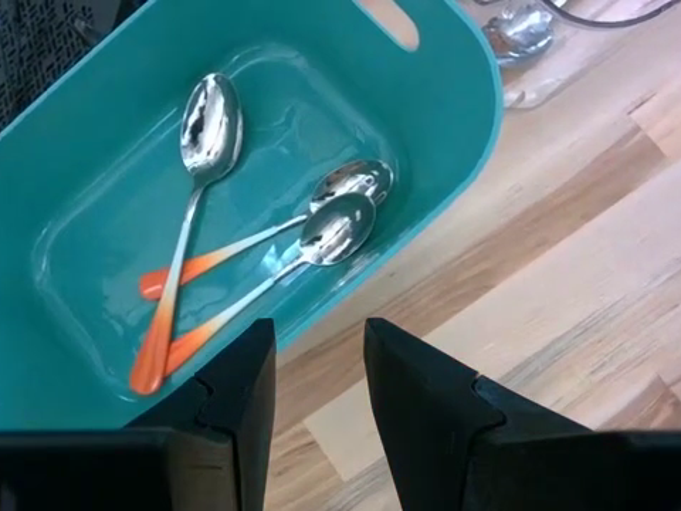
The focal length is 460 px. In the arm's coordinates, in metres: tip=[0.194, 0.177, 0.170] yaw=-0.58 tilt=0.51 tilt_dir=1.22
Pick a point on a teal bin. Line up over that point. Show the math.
Teal bin: pixel (0, 247)
Where the gripper would land: (332, 332)
Offset right in the image ≈ -0.202 m
Offset up in the image ≈ 0.052 m
Image right, in the arm's axes = (cos(yaw), sin(yaw)) = (cos(-0.58), sin(-0.58)) = (0.836, -0.548)
Image up, in the arm's axes = (-sin(yaw), cos(yaw)) = (0.548, 0.836)
Move = offset right × image right + offset up × image up = -0.202 × (0.836, -0.548) + 0.052 × (0.548, 0.836) = (-0.140, 0.154) m
New position = tip + move = (0.194, 0.177) + (-0.140, 0.154) = (0.054, 0.331) m
Distance to move = √((-0.140)² + 0.154²) = 0.208 m
Lined up before moving (within 0.02 m)? 0.208 ≥ 0.02, so no
